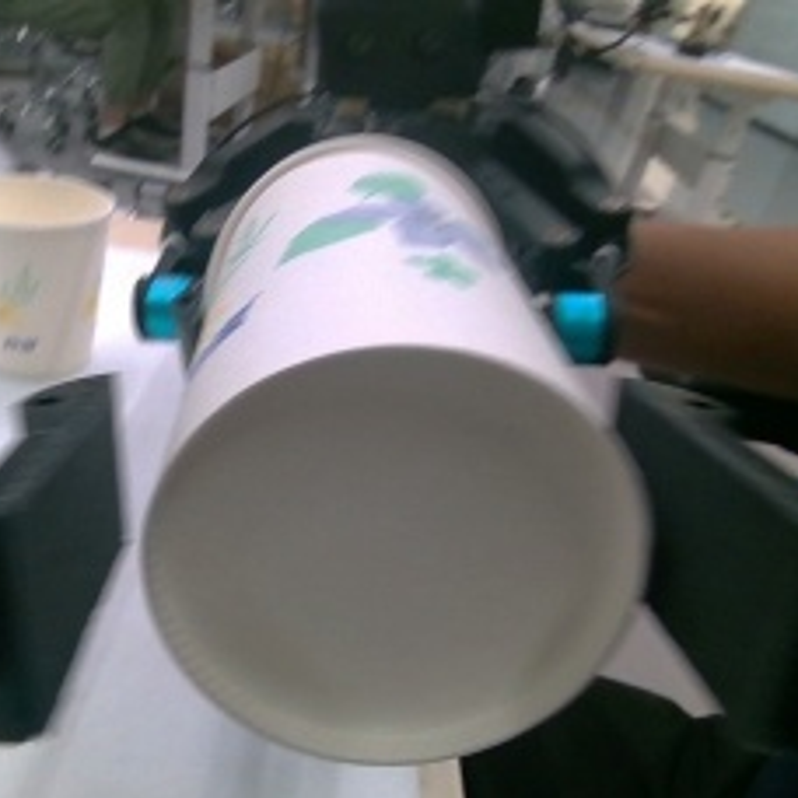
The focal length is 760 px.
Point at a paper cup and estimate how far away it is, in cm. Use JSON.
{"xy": [43, 264], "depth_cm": 32.9}
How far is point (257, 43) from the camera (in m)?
3.040
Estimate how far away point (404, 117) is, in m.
0.204
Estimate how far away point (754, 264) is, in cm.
31.2
